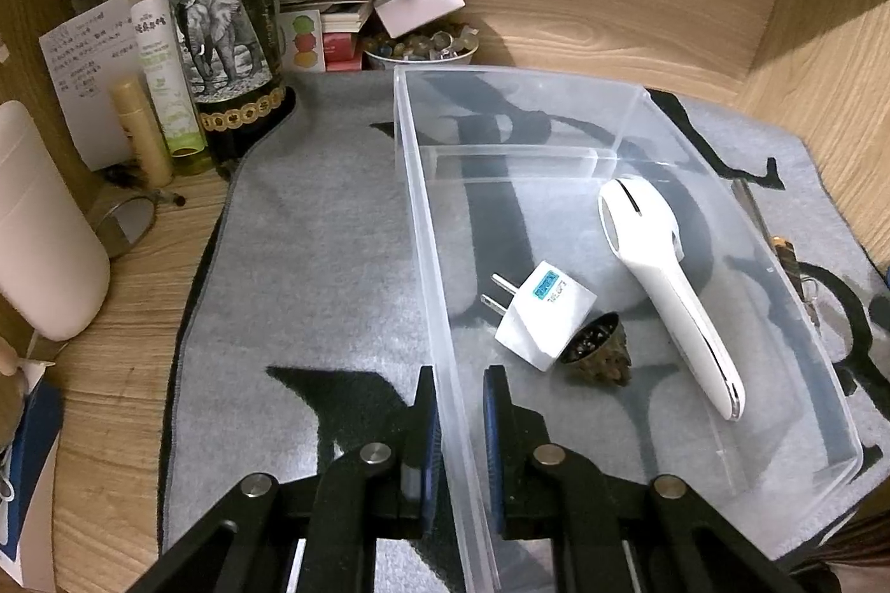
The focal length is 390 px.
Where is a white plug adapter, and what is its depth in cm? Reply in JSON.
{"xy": [540, 315], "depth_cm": 15.3}
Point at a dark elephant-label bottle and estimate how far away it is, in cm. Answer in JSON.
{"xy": [225, 16], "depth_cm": 15.5}
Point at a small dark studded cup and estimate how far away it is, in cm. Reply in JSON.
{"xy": [601, 356], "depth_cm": 15.9}
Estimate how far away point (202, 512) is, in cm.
12.2
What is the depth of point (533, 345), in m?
0.161
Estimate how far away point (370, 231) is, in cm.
22.0
